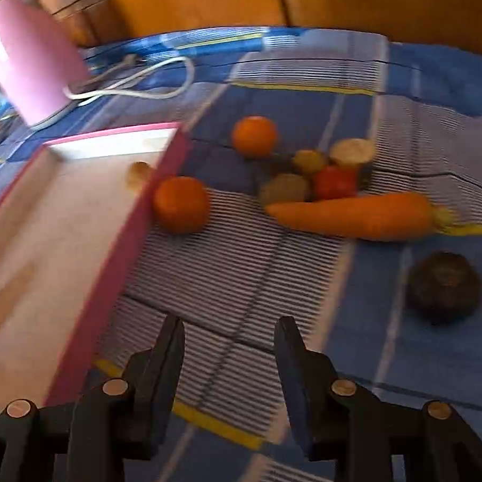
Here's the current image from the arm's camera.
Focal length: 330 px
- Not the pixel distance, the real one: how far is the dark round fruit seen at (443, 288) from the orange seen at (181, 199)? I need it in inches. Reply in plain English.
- I'd say 6.5 inches.
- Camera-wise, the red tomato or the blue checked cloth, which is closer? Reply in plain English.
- The red tomato is nearer.
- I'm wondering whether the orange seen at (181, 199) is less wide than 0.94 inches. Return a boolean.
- False
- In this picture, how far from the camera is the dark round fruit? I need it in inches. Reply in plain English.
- 5.4 inches, roughly.
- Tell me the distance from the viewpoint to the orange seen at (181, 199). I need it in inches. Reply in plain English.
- Looks like 8.2 inches.
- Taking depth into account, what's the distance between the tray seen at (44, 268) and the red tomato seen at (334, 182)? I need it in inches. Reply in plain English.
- Estimated: 9.1 inches.
